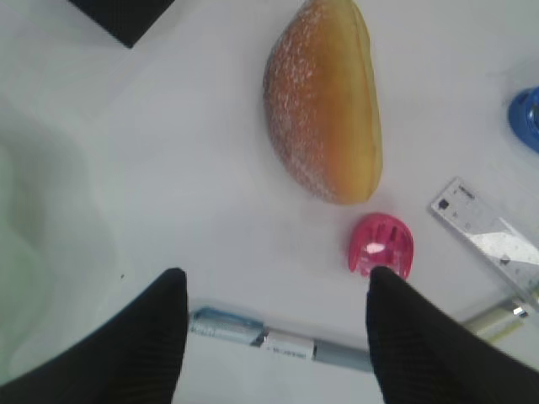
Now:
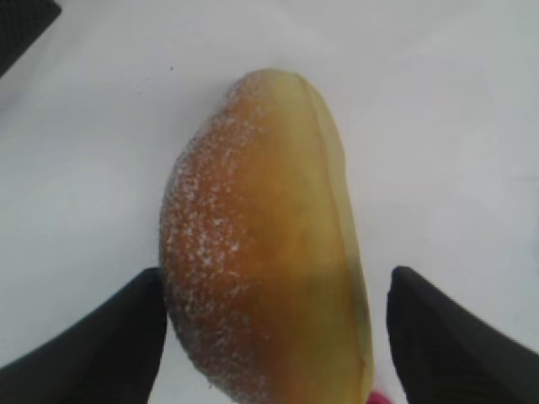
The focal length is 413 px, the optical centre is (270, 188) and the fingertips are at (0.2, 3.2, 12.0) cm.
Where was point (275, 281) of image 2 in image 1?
[330, 91]
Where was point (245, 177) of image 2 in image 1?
[315, 38]
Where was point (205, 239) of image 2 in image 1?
[294, 69]
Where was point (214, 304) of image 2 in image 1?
[298, 102]
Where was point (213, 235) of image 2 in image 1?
[299, 67]
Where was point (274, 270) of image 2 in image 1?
[330, 86]
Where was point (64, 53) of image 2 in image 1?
out of view
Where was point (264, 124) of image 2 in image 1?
[325, 13]
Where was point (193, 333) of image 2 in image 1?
[287, 118]
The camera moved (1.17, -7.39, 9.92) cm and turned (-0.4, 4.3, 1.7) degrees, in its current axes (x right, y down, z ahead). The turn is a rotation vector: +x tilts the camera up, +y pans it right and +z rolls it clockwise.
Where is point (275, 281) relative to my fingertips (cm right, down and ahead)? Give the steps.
Same point in image 1: (330, 91)
Lens distortion: small
Without the rotation = (330, 91) rotated by (0.4, -4.3, -1.7) degrees = (296, 87)
Parallax in y = 87 - 281 = -194 px
Pixels from centre = 87 - 188 = -101 px
Depth = (focal length · move down - pixels from centre · move ahead) / parallax = (413 · (-7.39) - (-101) · 9.92) / (-194) = (-3052.07 - (-1001.92)) / (-194) = -2050.15 / (-194) = 10.6 cm
Right of the camera = (x - centre x) · depth / focal length = (275 - 270) · 10.6 / 413 = 0.1 cm
Down from the camera = (y - centre y) · depth / focal length = (281 - 188) · 10.6 / 413 = 2.4 cm
Offset = (right, down, depth) - fingertips = (0.1, 2.4, 10.6) - (0.2, 3.2, 12.0) = (-0.1, -0.8, -1.4) cm
Would closing now pinch that exact spot? maybe
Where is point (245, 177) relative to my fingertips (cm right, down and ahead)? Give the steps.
Same point in image 1: (315, 38)
Lens distortion: small
Without the rotation = (315, 38) rotated by (0.4, -4.3, -1.7) degrees = (279, 35)
Parallax in y = 35 - 177 = -142 px
Pixels from centre = 35 - 188 = -153 px
Depth = (focal length · move down - pixels from centre · move ahead) / parallax = (413 · (-7.39) - (-153) · 9.92) / (-142) = (-3052.07 - (-1517.76)) / (-142) = -1534.31 / (-142) = 10.8 cm
Right of the camera = (x - centre x) · depth / focal length = (245 - 270) · 10.8 / 413 = -0.7 cm
Down from the camera = (y - centre y) · depth / focal length = (177 - 188) · 10.8 / 413 = -0.3 cm
Offset = (right, down, depth) - fingertips = (-0.7, -0.3, 10.8) - (0.2, 3.2, 12.0) = (-0.9, -3.5, -1.2) cm
Would closing now pinch that exact spot? no
